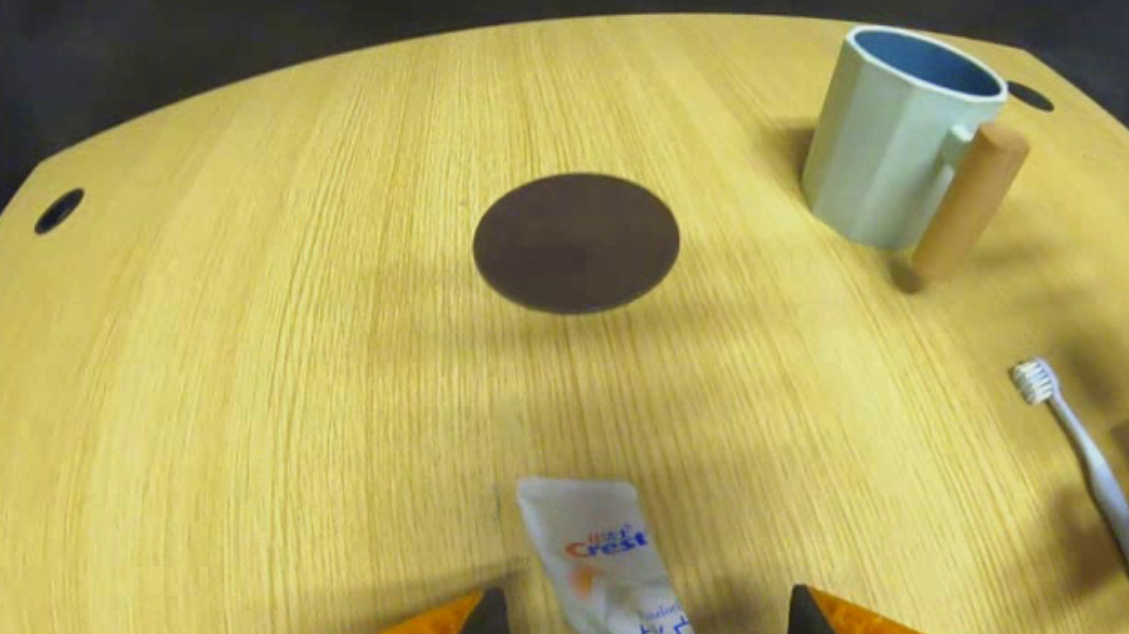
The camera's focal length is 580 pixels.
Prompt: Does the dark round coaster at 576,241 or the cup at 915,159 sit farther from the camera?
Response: dark round coaster

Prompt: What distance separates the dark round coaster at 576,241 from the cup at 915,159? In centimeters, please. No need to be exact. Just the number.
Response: 13

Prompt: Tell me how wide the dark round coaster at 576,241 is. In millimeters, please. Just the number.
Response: 80

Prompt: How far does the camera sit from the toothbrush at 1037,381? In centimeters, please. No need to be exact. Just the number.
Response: 19

